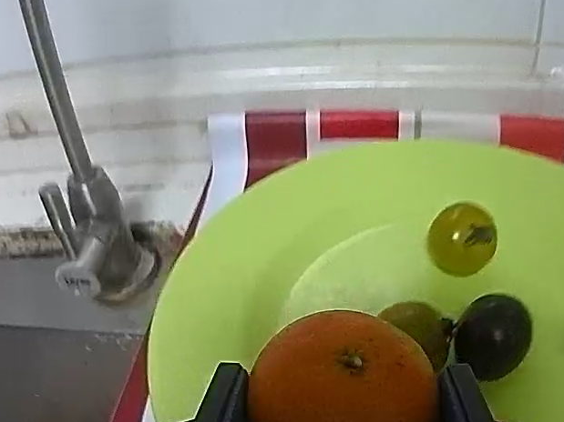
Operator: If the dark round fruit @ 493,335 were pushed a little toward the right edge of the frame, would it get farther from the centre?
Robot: yes
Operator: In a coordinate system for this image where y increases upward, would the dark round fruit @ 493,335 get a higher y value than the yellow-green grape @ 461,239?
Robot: no
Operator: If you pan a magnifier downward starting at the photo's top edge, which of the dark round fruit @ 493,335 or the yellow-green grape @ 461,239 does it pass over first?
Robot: the yellow-green grape
